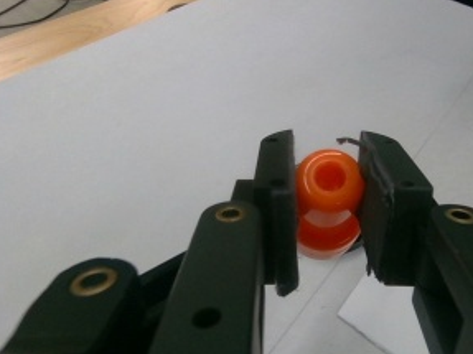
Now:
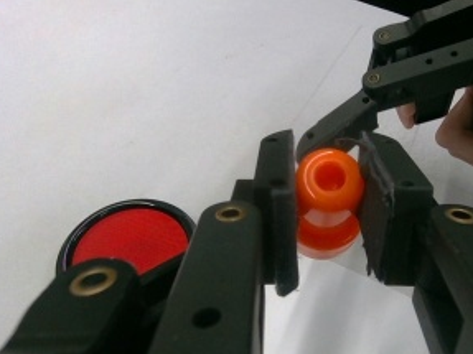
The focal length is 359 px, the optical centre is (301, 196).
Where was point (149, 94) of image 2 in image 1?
[321, 82]
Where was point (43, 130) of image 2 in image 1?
[246, 101]
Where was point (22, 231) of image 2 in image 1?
[240, 172]
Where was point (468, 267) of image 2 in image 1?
on the gripper
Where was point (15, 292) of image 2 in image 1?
hidden
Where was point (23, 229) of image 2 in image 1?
[241, 171]
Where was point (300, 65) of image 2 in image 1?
[446, 70]
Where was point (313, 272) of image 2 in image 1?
hidden
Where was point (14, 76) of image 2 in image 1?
[221, 58]
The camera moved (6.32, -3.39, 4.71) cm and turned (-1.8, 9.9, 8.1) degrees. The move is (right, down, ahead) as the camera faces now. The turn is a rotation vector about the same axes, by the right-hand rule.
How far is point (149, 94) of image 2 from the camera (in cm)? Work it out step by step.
Match in image 1: (321, 82)
Lens distortion: small
Corrected for the turn = (321, 82) rotated by (1.8, -9.9, -8.1) degrees = (241, 71)
Shift in x = 241 - 149 = 92 px
Pixels from centre = 241 - 301 = -60 px
Depth = (focal length * move right - pixels from centre * move ahead) / shift = (359 * 6.32 - (-60) * 4.71) / 92 = (2268.88 - (-282.6)) / 92 = 2551.48 / 92 = 27.7 cm
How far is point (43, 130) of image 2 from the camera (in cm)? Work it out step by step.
Match in image 1: (246, 101)
Lens distortion: small
Corrected for the turn = (246, 101) rotated by (1.8, -9.9, -8.1) degrees = (165, 98)
Shift in x = 165 - 43 = 122 px
Pixels from centre = 165 - 301 = -136 px
Depth = (focal length * move right - pixels from centre * move ahead) / shift = (359 * 6.32 - (-136) * 4.71) / 122 = (2268.88 - (-640.56)) / 122 = 2909.44 / 122 = 23.8 cm
